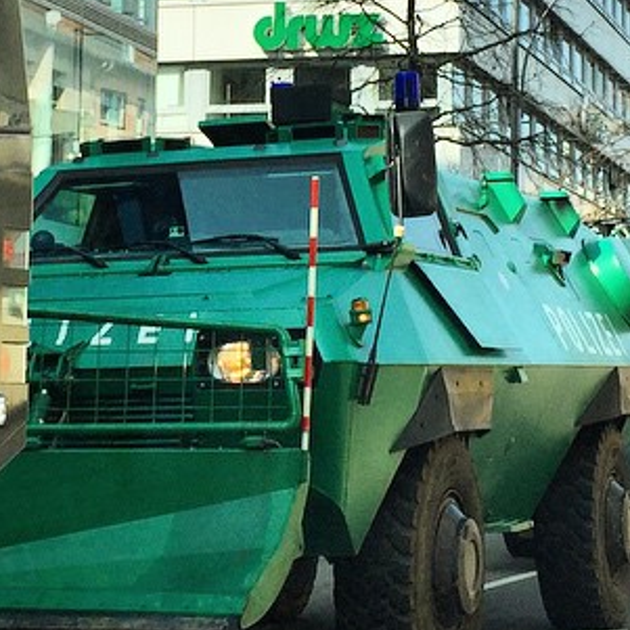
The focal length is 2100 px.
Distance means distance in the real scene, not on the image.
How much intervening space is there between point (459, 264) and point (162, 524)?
9.00ft

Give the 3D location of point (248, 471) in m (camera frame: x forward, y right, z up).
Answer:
(7.22, -0.23, -0.53)

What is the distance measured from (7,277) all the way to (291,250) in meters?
4.46

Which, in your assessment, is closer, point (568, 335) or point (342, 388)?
point (342, 388)

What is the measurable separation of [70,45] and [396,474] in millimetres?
15624

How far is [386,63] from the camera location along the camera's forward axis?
3110 centimetres

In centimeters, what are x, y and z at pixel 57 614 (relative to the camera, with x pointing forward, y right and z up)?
(711, -85, -99)

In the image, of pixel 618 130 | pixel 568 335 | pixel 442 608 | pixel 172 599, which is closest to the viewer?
pixel 172 599

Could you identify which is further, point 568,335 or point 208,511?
point 568,335

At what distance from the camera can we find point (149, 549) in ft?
23.4

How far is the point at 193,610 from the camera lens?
700 cm

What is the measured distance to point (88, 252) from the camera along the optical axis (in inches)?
356

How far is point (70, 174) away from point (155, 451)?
2606 millimetres

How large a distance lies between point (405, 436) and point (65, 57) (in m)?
15.5

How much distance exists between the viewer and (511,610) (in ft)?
40.9

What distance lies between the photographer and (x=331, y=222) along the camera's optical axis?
879 centimetres

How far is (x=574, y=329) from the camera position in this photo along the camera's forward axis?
11201 mm

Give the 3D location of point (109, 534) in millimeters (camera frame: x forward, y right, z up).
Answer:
(7200, -691, -740)

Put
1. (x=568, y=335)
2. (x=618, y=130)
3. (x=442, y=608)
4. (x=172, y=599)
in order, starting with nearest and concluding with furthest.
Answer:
(x=172, y=599) < (x=442, y=608) < (x=568, y=335) < (x=618, y=130)

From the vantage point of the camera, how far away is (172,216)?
30.1 ft

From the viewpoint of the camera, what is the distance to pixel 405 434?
810 centimetres

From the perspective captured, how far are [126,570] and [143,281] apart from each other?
177 centimetres

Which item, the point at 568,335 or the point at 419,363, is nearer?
the point at 419,363
